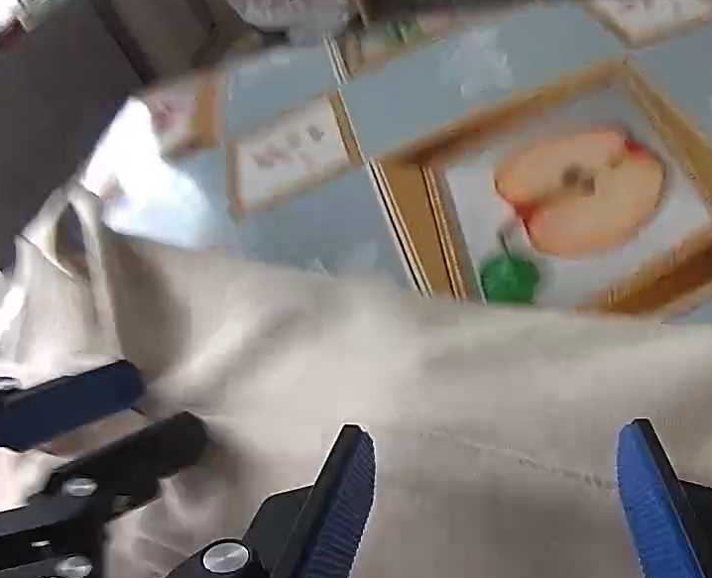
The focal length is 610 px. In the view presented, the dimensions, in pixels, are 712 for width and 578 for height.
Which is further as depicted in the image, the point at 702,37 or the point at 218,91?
the point at 218,91

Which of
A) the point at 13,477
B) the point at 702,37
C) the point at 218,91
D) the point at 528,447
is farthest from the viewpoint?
the point at 218,91

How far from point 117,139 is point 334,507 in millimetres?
387

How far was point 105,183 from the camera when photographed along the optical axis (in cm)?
38.0

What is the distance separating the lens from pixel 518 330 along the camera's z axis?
0.160 m

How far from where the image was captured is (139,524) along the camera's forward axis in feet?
0.553

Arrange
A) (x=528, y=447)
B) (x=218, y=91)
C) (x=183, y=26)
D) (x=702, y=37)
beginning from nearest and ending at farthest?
(x=528, y=447), (x=702, y=37), (x=218, y=91), (x=183, y=26)

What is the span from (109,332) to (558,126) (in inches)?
8.08

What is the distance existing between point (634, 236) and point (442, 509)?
12.9 centimetres

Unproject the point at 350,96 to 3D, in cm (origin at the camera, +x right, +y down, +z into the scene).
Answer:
(-0.6, -10.5, 32.5)

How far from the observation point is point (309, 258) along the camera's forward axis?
0.263m

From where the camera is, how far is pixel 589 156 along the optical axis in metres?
0.236

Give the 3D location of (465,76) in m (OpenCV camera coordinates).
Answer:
(0.053, -0.110, 0.298)

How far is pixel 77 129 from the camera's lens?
127.1 cm

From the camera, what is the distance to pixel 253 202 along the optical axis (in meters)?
0.301

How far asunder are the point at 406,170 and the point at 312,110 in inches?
3.48

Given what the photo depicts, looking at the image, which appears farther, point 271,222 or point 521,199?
point 271,222

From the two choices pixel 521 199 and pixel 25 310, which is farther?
pixel 25 310

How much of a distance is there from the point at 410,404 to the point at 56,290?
18.6cm

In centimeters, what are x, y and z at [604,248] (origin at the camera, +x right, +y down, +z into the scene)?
(9.0, -1.5, 20.8)

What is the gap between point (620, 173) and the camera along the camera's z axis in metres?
0.224

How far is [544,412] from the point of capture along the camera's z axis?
0.139 meters

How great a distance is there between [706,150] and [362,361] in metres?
0.165
